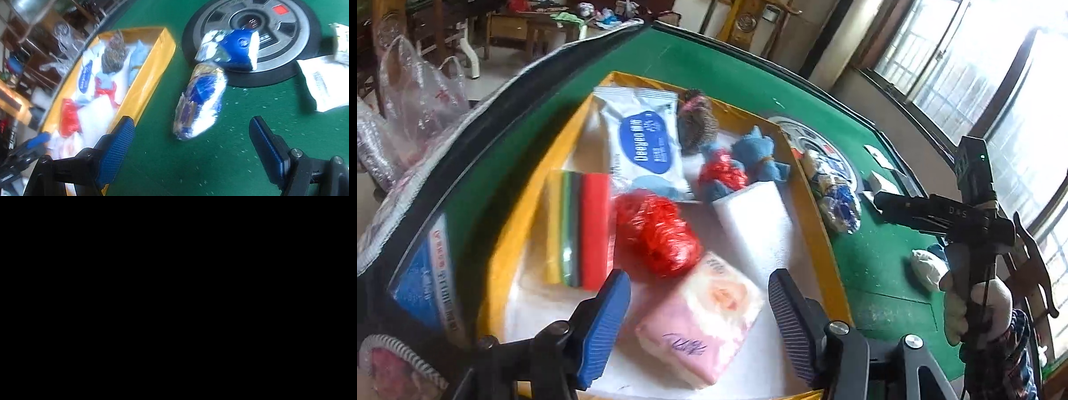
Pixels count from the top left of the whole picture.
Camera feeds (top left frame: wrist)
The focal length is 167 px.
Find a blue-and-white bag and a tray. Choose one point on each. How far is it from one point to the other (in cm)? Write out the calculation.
Blue-and-white bag: at (199, 105), depth ≈ 16.2 cm
Tray: at (148, 78), depth ≈ 22.2 cm
Difference across the image ≈ 7.1 cm
Depth difference = 22.2 - 16.2 = 6.0 cm
Straight-line distance = √(difference across the image² + depth difference²) = √(7.1² + 6.0²) = 9.3 cm
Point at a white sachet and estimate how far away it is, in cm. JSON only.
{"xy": [332, 83], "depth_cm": 13.3}
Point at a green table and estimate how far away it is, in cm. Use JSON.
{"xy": [177, 188], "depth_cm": 14.7}
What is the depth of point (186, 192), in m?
0.14
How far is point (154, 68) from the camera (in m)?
0.23
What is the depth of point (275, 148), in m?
0.07
